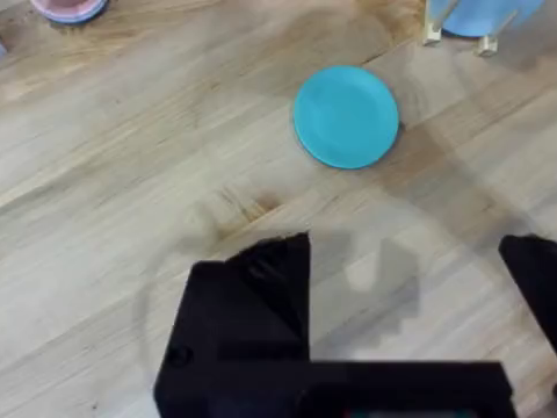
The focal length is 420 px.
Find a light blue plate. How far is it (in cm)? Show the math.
Pixel: (345, 110)
Endpoints: (294, 117), (398, 117)
Size in the image = 398 - 294 = 104 px
Actual size ≈ 11.5 cm
Distance from the camera = focal length · actual size / size in the image = 420 · 11.5 / 104 = 46.4 cm
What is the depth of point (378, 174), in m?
0.460
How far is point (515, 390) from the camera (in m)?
0.447
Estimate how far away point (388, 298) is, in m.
0.443
